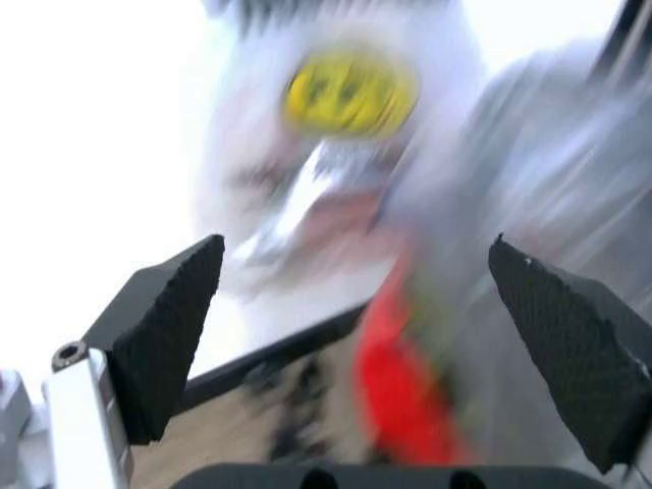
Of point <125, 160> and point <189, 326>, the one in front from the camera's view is point <189, 326>.
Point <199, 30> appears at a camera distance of 267 millimeters.
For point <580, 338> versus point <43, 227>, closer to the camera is point <580, 338>.
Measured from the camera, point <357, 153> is 369 millimeters away.
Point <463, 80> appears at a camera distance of 367 millimeters.
